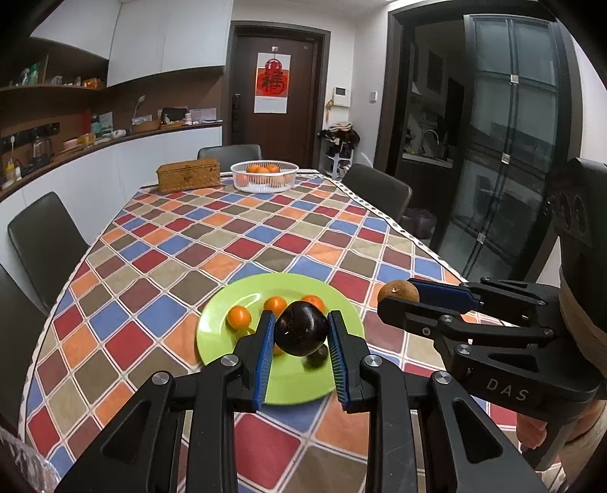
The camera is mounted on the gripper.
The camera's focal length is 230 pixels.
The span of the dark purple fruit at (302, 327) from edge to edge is 2.5 centimeters.
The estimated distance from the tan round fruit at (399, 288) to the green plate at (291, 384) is 16.4 centimeters.
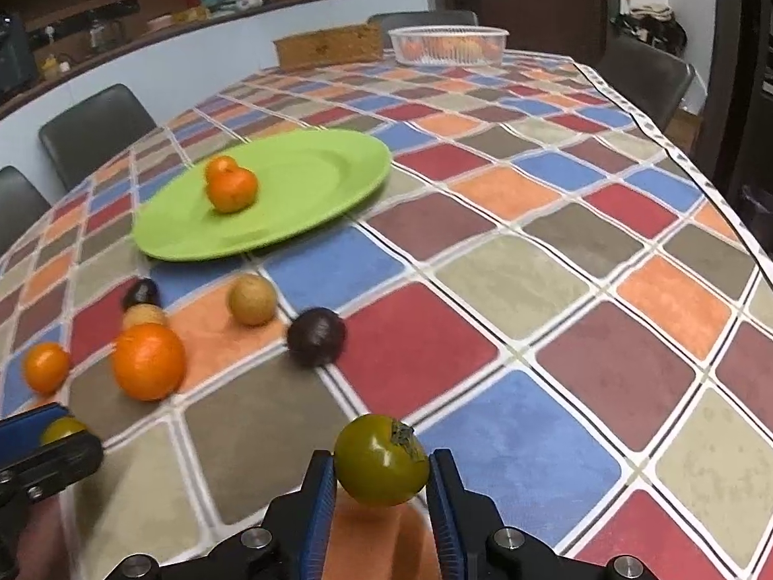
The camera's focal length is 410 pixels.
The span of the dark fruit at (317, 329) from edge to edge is 2.7 centimeters.
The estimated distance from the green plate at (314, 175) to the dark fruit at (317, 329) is 20.0 centimeters.
